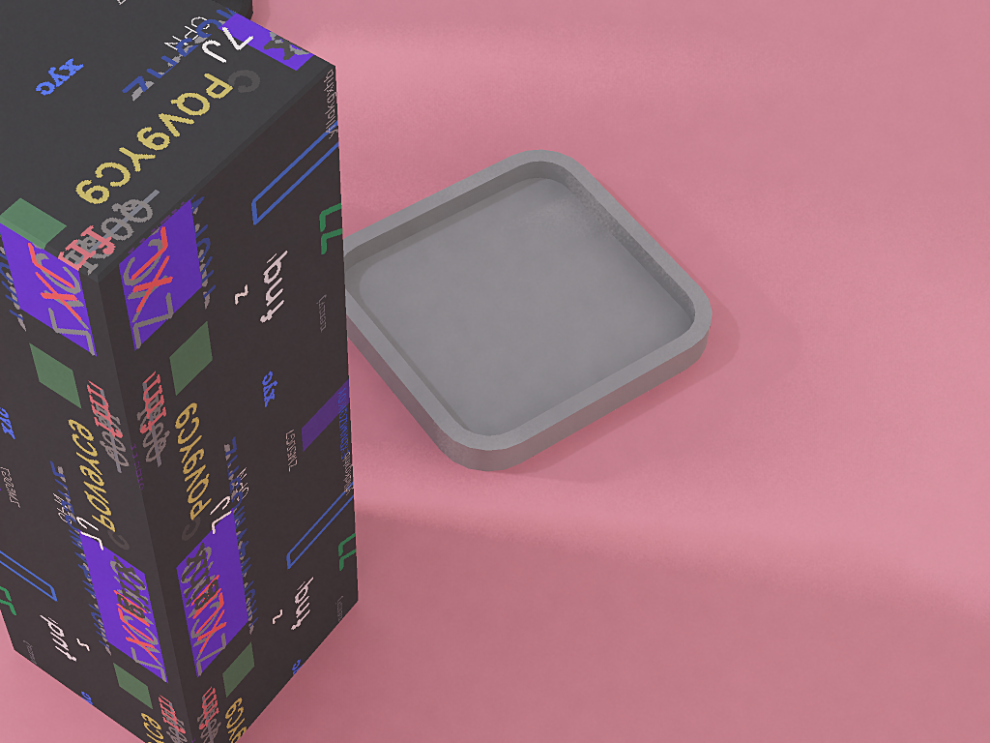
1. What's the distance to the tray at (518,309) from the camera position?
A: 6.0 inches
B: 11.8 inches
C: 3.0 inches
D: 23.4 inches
D
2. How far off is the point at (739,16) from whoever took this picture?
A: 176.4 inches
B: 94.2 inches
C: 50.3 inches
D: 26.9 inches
D
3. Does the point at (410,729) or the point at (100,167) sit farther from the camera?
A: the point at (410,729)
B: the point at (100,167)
A
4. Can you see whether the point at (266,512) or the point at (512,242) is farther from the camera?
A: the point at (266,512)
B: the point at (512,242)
B
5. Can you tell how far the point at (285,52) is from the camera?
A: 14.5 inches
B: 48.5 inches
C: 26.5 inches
A
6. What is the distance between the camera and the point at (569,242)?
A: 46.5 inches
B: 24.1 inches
B
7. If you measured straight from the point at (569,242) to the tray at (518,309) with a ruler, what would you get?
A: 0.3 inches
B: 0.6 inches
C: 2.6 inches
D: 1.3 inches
D
